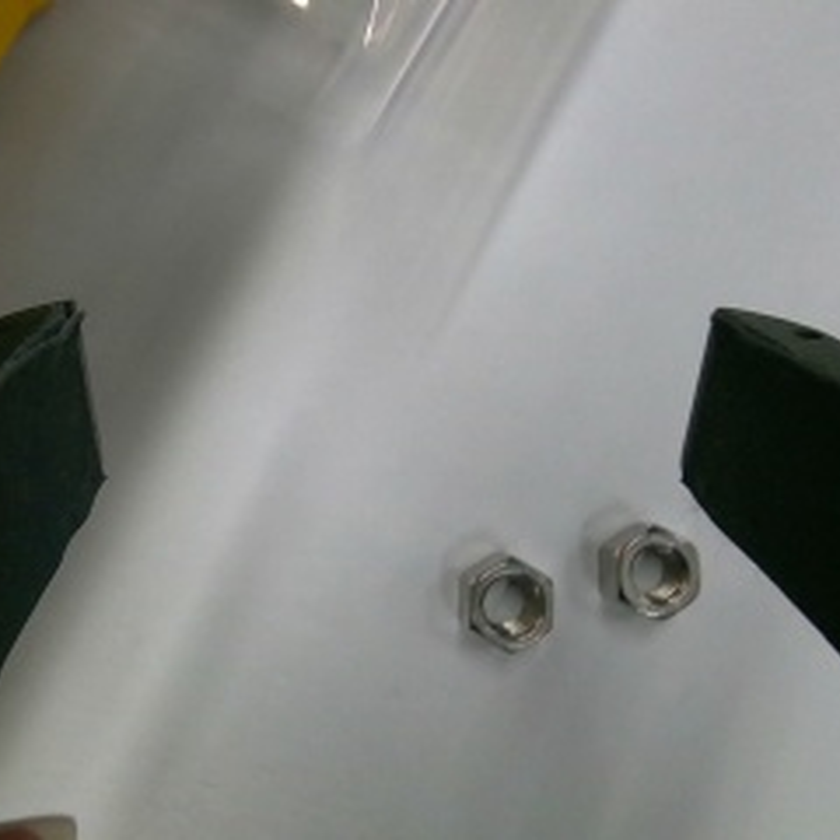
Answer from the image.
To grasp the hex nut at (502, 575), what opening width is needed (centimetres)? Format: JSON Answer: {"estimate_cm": 2.2}
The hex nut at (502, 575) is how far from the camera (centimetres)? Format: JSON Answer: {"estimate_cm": 18.4}
